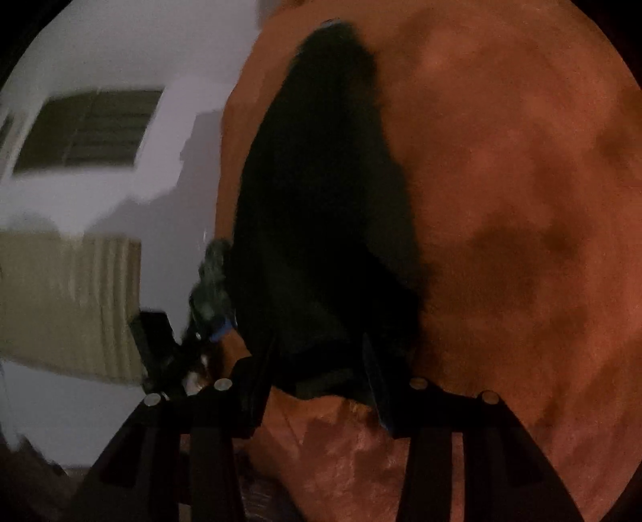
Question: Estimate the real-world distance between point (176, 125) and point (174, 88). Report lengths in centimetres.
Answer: approx. 27.0 cm

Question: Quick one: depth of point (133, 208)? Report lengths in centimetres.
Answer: approx. 81.1 cm

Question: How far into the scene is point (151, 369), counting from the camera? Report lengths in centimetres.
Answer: approx. 20.6 cm

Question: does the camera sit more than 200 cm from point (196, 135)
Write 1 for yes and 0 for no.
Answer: 0

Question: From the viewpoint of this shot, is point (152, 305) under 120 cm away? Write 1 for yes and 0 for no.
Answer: 1

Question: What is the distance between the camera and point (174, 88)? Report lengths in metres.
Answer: approx. 0.869 m

